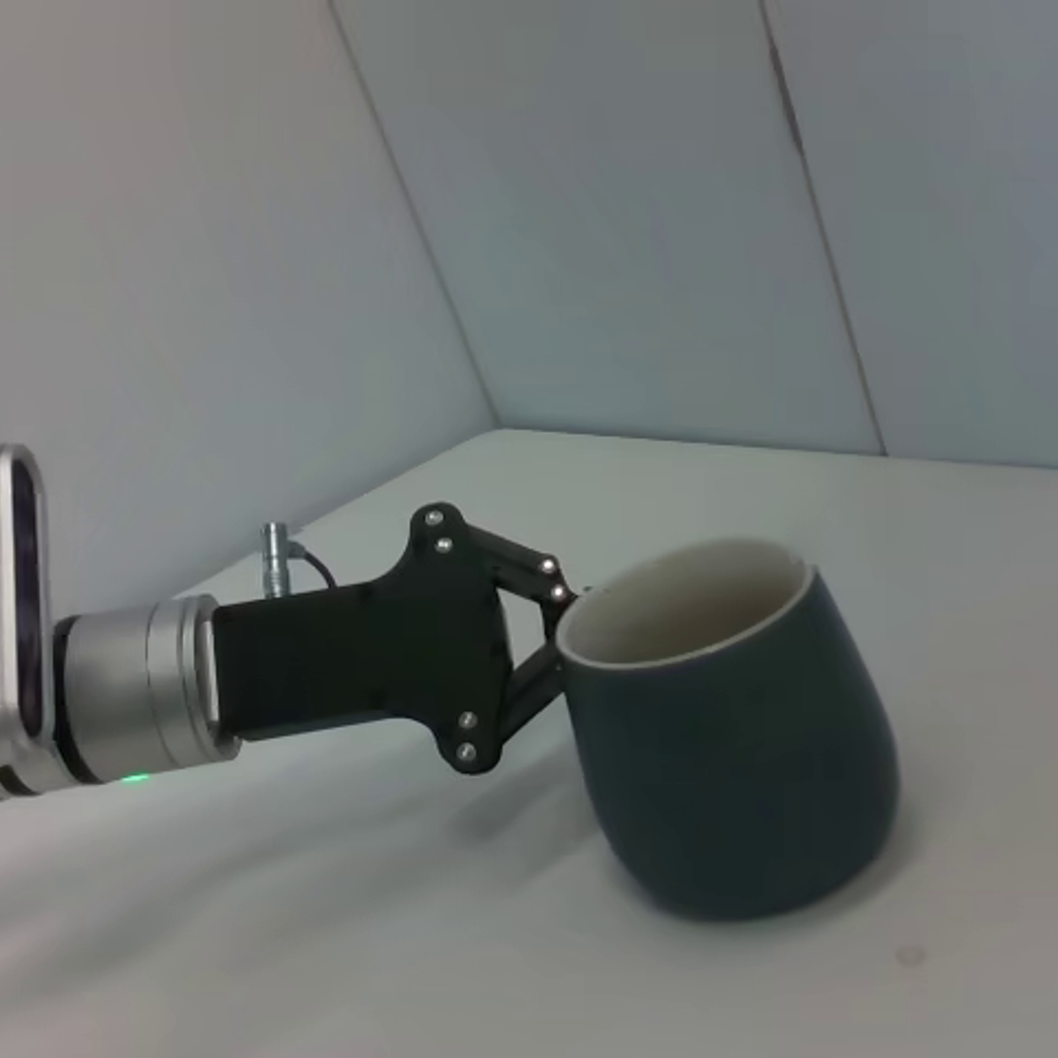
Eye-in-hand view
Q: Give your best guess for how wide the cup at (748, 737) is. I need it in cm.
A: My estimate is 9.0 cm.
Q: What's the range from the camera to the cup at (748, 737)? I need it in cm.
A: 37.4 cm, roughly.
